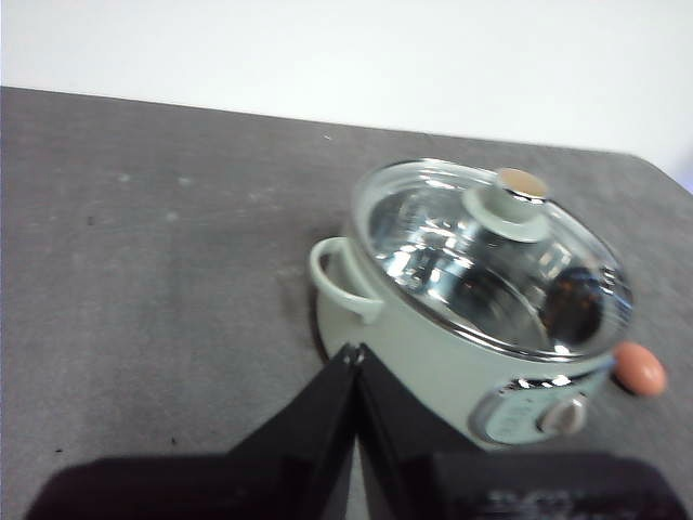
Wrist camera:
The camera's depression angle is 39°.
